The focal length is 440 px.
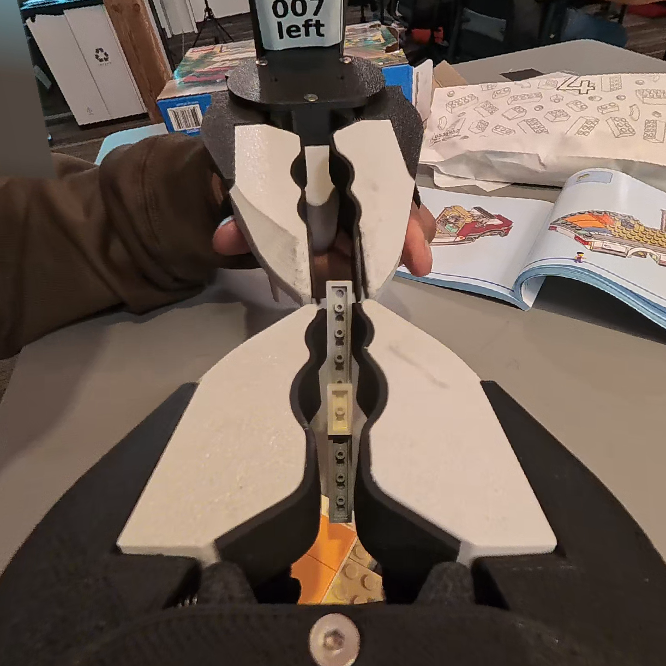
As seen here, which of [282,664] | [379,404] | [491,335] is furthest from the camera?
[491,335]

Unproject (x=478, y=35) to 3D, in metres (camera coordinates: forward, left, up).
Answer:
(2.150, -0.713, 1.453)

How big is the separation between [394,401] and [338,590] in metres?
0.107

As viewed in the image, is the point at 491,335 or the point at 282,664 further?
the point at 491,335

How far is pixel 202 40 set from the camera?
15.716ft

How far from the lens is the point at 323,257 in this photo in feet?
0.722

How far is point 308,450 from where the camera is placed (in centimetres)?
7.9

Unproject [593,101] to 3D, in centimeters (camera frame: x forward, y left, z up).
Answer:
(37.2, -22.3, 19.7)

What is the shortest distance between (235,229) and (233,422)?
0.431ft

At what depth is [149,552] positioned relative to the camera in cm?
6.3

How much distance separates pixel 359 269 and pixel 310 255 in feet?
0.055

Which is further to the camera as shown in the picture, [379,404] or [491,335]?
[491,335]

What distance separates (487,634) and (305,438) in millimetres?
42

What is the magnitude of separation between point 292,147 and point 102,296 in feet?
0.653

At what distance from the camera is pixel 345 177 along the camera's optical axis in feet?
0.587

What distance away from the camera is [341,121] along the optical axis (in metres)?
0.197

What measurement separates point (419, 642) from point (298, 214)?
0.131 metres

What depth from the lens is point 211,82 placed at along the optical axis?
1.543ft

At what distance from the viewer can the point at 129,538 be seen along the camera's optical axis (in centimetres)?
6.5

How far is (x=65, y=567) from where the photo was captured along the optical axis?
0.062 m

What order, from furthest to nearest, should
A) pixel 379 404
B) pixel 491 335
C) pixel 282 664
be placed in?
pixel 491 335 > pixel 379 404 > pixel 282 664

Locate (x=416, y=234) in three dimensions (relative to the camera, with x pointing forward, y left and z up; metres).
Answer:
(0.192, -0.037, 0.043)
